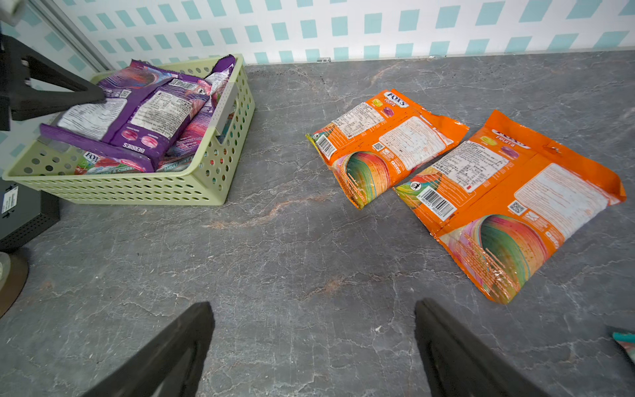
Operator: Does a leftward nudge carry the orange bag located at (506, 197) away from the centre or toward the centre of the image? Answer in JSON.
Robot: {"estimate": "toward the centre"}
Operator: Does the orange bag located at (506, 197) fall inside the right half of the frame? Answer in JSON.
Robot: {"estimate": "yes"}
